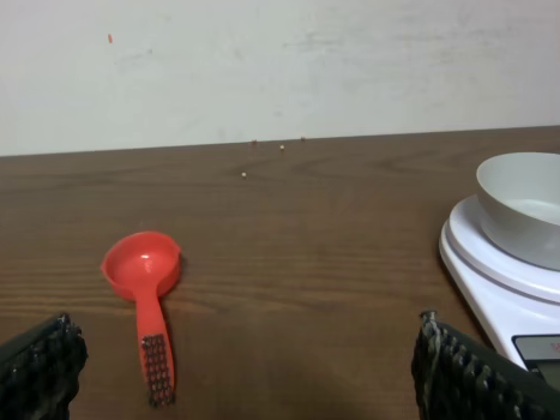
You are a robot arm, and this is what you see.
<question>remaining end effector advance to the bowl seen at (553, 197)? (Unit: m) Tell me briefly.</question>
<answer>0.23 m ahead.</answer>
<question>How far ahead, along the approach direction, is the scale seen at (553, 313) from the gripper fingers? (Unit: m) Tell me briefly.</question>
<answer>0.13 m from the fingertips.</answer>
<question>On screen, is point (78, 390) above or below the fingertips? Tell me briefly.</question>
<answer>Point (78, 390) appears below the fingertips in the picture.</answer>
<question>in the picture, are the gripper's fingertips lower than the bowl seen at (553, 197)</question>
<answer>Yes.</answer>
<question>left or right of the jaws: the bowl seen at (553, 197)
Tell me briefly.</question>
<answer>Pretty sure it's right.</answer>
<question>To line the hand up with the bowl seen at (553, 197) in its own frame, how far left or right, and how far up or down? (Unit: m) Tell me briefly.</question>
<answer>It's 0.26 m to the right and 0.07 m down.</answer>
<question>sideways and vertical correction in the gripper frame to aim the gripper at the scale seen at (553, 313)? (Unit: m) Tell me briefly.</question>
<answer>Move 0.21 m to the right and 0.11 m down.</answer>
